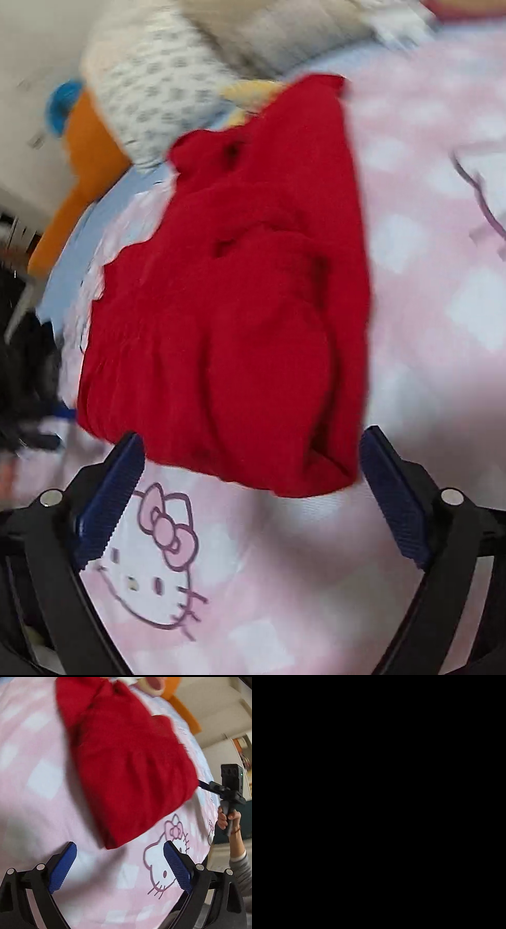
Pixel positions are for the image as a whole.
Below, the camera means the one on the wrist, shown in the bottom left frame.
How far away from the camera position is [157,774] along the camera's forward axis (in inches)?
5.19

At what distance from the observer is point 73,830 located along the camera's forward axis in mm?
105

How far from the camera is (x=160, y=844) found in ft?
0.58

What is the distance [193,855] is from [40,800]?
0.33 metres

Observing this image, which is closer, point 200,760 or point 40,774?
point 40,774

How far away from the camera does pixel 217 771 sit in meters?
1.43

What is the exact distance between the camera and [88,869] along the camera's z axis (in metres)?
0.10

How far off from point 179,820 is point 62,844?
0.22 meters

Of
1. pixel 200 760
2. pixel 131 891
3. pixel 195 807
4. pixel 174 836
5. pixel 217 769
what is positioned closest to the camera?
pixel 131 891

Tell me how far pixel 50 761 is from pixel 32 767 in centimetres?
2.1

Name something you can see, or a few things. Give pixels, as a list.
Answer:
- red knit garment [127, 764]
- pink plush [153, 684]
- pink cat-print bedsheet [20, 778]

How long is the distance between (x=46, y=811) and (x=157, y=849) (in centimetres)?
15.8

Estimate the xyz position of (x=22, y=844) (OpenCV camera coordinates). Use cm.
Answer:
(-8.8, 3.4, 7.0)

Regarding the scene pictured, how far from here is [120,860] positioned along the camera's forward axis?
128 millimetres

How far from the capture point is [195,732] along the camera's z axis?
0.80m

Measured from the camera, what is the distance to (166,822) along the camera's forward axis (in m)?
0.20

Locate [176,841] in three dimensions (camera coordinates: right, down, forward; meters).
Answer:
(0.099, 0.072, 0.211)
